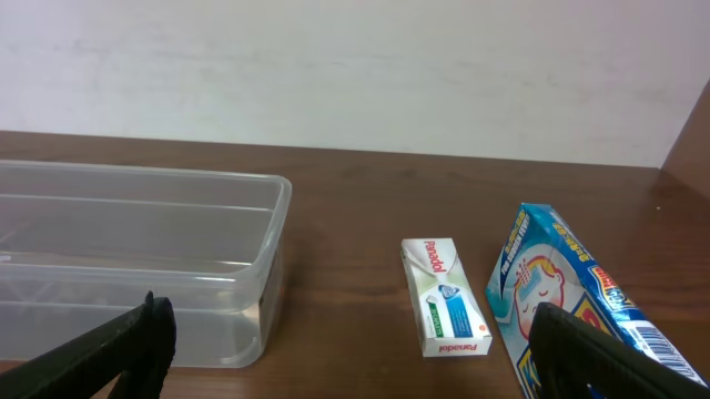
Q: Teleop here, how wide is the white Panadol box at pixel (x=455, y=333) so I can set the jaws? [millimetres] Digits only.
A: 50
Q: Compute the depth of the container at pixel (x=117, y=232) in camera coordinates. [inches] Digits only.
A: 13.3
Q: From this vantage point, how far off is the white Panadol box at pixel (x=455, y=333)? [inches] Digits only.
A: 10.7
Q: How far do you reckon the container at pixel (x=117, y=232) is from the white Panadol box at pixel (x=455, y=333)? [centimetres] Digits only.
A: 31.6
